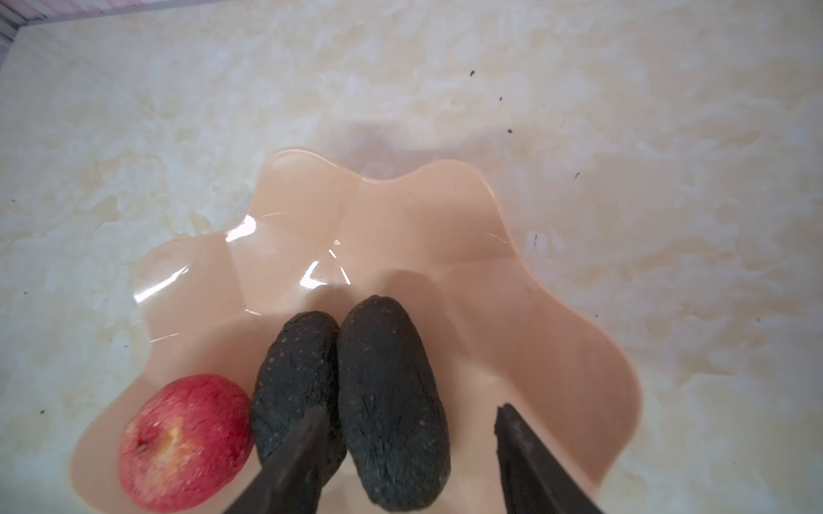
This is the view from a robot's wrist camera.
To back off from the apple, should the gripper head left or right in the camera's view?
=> right
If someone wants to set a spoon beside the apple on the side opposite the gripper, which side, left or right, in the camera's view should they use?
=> left
